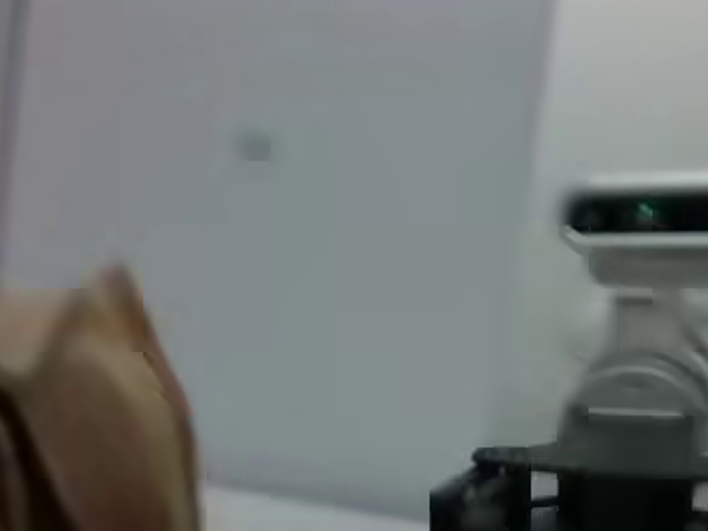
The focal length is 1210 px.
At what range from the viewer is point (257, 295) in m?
0.842

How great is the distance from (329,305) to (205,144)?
144 mm

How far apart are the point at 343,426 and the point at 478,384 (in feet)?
0.322

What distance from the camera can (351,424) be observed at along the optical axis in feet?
2.710

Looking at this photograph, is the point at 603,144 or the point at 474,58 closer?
the point at 474,58

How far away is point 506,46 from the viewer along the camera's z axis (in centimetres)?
79.9

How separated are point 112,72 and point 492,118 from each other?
274mm

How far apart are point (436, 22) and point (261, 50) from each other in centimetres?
12.2

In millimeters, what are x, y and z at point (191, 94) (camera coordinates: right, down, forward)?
(-114, -120, 854)

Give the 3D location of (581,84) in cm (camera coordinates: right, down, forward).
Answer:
(32.3, -25.7, 175.2)

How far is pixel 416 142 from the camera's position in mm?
814

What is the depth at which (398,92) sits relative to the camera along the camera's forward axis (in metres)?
0.817

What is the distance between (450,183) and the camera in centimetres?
80.9

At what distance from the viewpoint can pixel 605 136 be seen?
1.750 meters

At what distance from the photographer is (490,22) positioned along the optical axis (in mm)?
800

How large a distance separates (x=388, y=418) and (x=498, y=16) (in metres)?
0.275

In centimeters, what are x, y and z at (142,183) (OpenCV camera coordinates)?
(-15.1, -5.8, 86.4)

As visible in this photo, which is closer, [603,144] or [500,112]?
[500,112]

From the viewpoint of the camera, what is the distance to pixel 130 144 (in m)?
0.867

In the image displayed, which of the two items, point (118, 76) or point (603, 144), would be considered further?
point (603, 144)

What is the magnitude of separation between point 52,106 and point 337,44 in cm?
21.7
